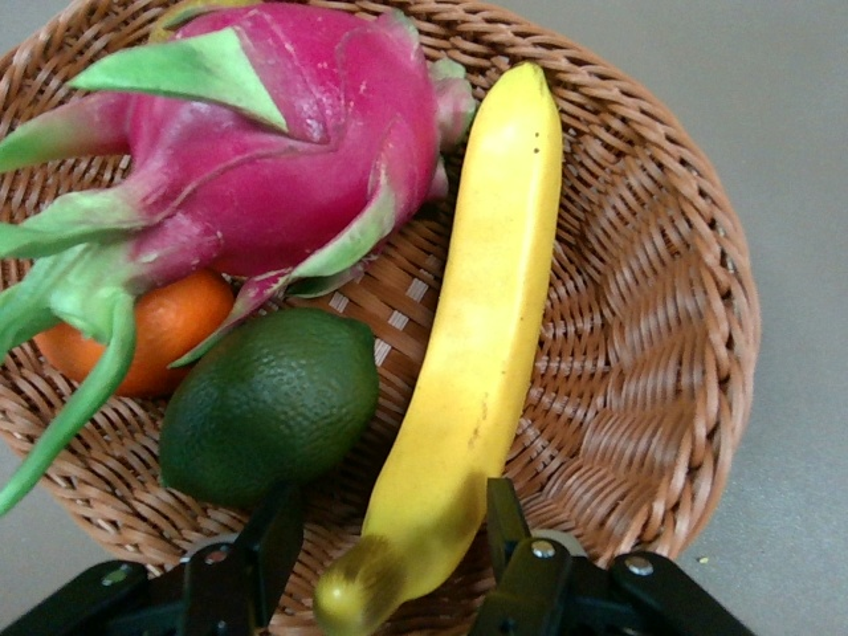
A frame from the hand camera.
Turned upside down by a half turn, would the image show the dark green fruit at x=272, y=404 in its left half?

no

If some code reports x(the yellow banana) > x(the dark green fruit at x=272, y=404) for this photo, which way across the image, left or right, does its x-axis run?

right

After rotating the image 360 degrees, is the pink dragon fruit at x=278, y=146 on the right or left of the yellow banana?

left

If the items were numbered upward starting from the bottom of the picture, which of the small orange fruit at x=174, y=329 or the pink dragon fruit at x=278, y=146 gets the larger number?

the pink dragon fruit

